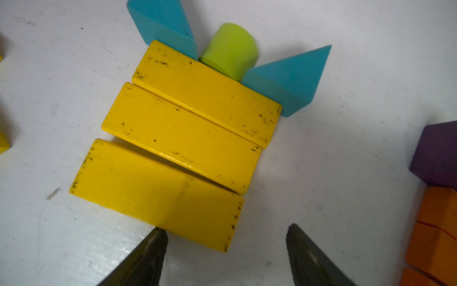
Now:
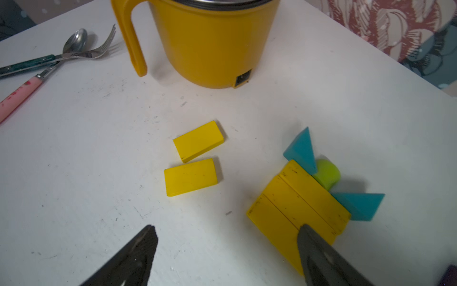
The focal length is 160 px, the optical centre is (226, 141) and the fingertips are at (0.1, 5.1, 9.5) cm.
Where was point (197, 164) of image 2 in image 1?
out of view
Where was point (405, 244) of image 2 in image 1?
[368, 120]
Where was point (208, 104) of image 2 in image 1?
out of view
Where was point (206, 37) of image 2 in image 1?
out of view
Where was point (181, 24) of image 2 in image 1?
out of view
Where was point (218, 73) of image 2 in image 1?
out of view
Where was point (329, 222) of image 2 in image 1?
[244, 134]
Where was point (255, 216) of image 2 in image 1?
[87, 189]
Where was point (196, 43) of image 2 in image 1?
out of view
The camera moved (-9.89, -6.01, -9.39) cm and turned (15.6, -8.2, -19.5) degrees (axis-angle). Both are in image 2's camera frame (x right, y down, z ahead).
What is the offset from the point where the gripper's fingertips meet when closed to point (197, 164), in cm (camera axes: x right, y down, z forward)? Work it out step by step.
Match in image 1: out of view, so can't triangulate
Depth ≈ 19.8 cm
Right of the camera ≈ -3.6 cm
Down from the camera ≈ 2.6 cm
From the fingertips = (right, down, depth) − fingertips = (-3.6, 2.6, 19.8) − (0.1, 5.1, 9.5) = (-3.7, -2.5, 10.3) cm
Between the fingers? no
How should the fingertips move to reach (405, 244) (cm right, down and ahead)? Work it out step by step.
Match in image 1: (368, 120)
Lens distortion: small, but non-square pixels can throw off triangulation
Depth ≈ 20.0 cm
Right of the camera ≈ 22.4 cm
Down from the camera ≈ 12.0 cm
From the fingertips = (right, down, depth) − fingertips = (22.4, 12.0, 20.0) − (0.1, 5.1, 9.5) = (22.3, 6.9, 10.5) cm
Between the fingers? no
